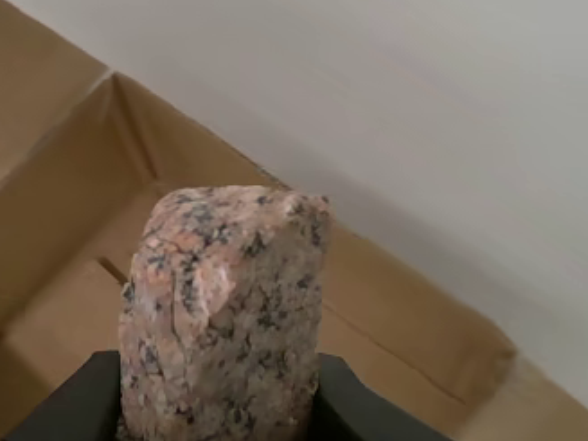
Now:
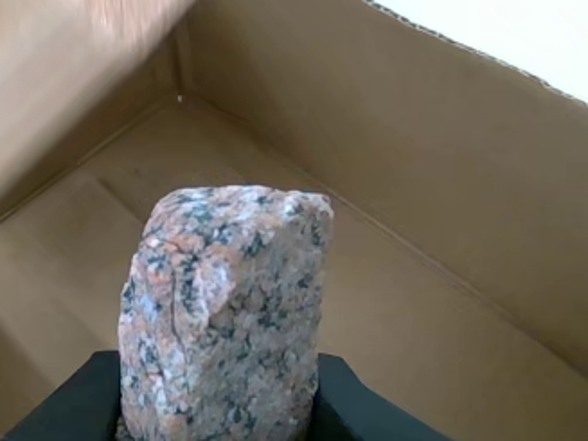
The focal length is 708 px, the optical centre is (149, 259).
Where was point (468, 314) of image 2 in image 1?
[363, 350]
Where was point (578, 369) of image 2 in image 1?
[434, 385]
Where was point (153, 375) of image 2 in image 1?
moved
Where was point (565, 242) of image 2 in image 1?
[405, 320]
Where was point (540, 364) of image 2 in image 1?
[409, 383]
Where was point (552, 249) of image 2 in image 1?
[401, 321]
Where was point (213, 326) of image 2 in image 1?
moved
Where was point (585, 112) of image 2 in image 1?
[394, 263]
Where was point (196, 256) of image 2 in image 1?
moved
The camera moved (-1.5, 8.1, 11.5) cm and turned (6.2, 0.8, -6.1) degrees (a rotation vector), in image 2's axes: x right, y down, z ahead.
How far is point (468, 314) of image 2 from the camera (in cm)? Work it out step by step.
In image 1: (363, 350)
Lens distortion: small
With the camera's turn undone = (363, 350) rotated by (-6.2, -0.8, 6.1) degrees = (342, 451)
Parallax in y = 451 - 314 = 137 px
Pixels from centre = 451 - 259 = 192 px
Depth = (focal length * move down - pixels from centre * move ahead) / parallax = (708 * 8.1 - 192 * 11.5) / 137 = (5734.8 - 2208) / 137 = 3526.8 / 137 = 25.7 cm
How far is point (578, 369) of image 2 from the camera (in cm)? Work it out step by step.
In image 1: (434, 385)
Lens distortion: small
With the camera's turn undone = (434, 385) rotated by (-6.2, -0.8, 6.1) degrees = (411, 495)
Parallax in x = 411 - 578 = -167 px
Pixels from centre = 411 - 149 = 262 px
Depth = (focal length * move right - pixels from centre * move ahead) / parallax = (708 * (-1.5) - 262 * 11.5) / (-167) = (-1062 - 3013) / (-167) = -4075 / (-167) = 24.4 cm
